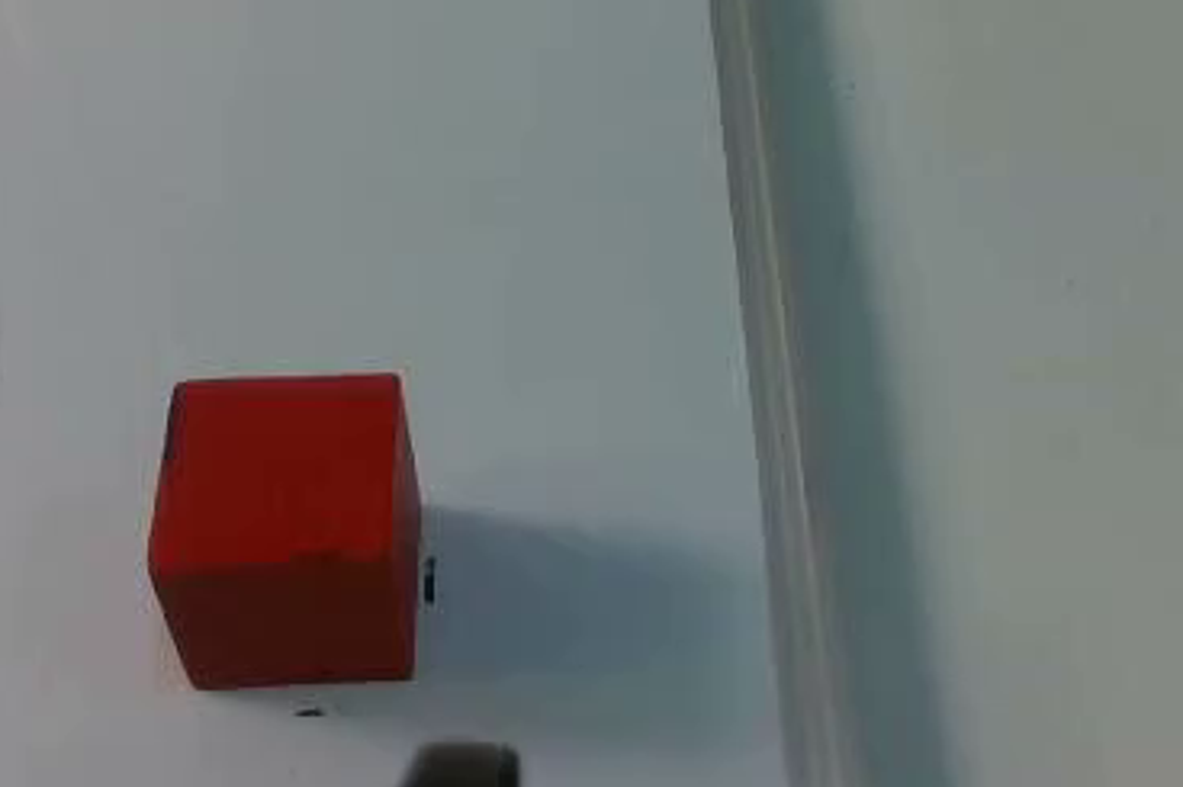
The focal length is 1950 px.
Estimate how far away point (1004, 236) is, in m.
0.524
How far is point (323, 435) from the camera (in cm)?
41.4
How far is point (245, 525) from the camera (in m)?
0.400
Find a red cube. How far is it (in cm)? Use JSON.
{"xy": [287, 489], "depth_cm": 40.5}
